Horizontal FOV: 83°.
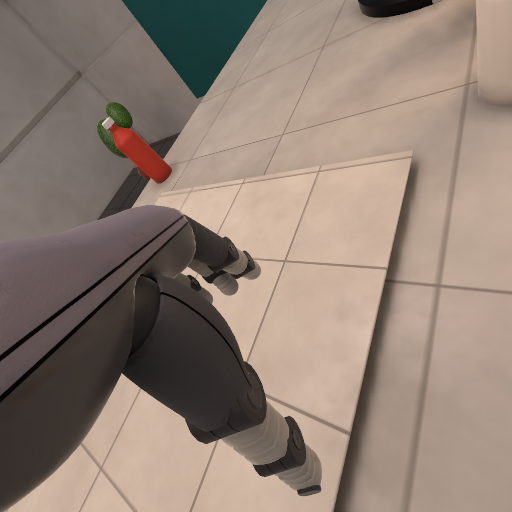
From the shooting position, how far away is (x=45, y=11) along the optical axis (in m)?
3.090

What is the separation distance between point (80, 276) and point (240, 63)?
4.330 ft

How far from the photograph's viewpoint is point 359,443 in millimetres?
284

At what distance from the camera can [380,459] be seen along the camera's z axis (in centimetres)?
26.9

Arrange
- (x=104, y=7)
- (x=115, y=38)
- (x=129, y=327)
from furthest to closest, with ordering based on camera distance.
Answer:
(x=115, y=38), (x=104, y=7), (x=129, y=327)

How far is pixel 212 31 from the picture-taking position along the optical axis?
8.444ft

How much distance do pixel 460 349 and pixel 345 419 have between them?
0.429ft

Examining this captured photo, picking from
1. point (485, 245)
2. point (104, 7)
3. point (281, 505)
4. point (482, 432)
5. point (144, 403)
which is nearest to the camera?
point (482, 432)

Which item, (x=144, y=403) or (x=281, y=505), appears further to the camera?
(x=144, y=403)

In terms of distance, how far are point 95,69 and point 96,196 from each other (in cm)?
154.3

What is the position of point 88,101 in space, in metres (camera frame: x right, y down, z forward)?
(-2.210, -2.038, 3.797)

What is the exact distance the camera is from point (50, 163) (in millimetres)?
3512

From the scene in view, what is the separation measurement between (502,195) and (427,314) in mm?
168

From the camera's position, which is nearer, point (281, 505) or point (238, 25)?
point (281, 505)

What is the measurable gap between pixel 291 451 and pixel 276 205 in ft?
1.444

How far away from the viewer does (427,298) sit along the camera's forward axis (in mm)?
319

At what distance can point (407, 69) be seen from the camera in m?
0.548

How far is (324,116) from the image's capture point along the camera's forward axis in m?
0.618

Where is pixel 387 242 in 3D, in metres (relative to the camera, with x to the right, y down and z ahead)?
(0.163, -0.017, 0.357)

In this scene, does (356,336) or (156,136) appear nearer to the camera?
(356,336)

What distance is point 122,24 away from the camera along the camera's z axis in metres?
2.887

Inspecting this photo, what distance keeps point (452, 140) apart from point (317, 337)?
0.340 metres

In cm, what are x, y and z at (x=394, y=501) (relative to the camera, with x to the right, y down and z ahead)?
(12.0, 21.2, 24.9)
